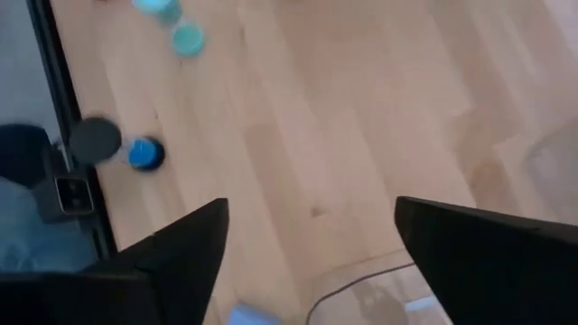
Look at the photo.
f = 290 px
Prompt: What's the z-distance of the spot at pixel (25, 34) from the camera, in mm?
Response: 394 mm

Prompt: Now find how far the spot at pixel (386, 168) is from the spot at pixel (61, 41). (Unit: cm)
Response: 46.1 cm

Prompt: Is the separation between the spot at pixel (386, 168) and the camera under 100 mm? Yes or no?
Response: no

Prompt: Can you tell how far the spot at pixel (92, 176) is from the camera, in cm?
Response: 36.5 cm

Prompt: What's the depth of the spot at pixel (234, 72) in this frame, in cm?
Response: 37.8 cm

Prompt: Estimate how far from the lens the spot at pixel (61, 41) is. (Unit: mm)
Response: 394 mm

